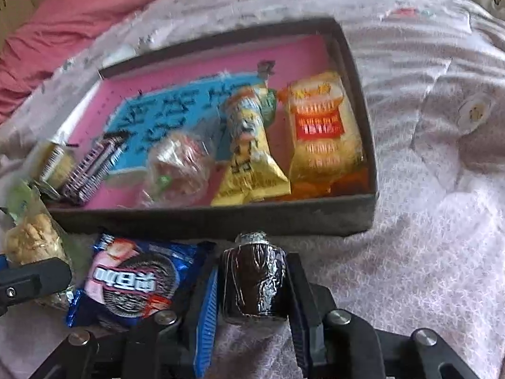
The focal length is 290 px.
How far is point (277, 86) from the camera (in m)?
0.233
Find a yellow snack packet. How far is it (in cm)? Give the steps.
Location: (326, 137)
Opposite edges: (290, 130), (357, 124)
Size in the image = sqrt((357 - 290)**2 + (130 - 124)**2) = 67 px
Physical size ~ 3.7 cm
Distance from the camera = focal length * physical size / size in the image = 290 * 3.7 / 67 = 16.0 cm
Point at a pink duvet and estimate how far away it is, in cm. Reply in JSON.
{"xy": [93, 1], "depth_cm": 59.3}
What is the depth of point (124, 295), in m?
0.130
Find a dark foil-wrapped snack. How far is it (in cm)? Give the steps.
Location: (252, 267)
Opposite edges: (222, 278), (285, 277)
Size in the image = sqrt((285 - 222)**2 + (278 - 277)**2) = 63 px
Physical size ~ 2.4 cm
Distance from the camera = focal length * physical size / size in the image = 290 * 2.4 / 63 = 11.0 cm
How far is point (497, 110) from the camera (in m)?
0.149
